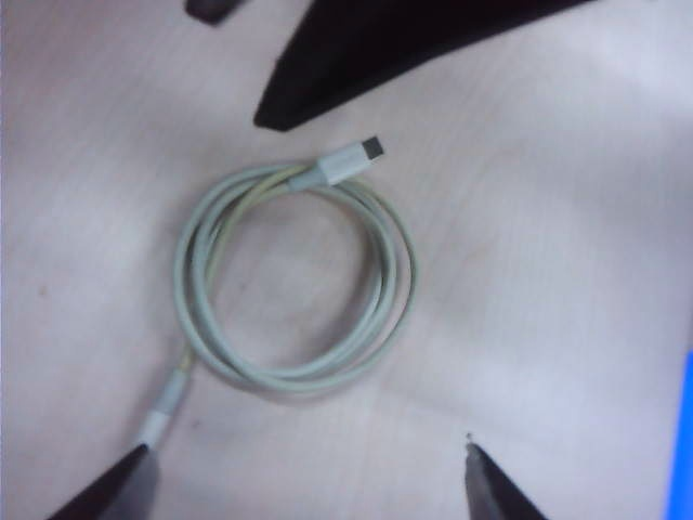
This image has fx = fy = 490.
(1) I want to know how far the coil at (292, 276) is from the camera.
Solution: about 17.1 cm
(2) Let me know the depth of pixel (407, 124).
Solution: about 19.8 cm
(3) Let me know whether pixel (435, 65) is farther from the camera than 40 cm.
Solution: no
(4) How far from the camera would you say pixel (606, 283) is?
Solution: about 20.5 cm
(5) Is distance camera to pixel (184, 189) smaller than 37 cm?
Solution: yes
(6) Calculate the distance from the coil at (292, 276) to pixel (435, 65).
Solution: about 11.1 cm
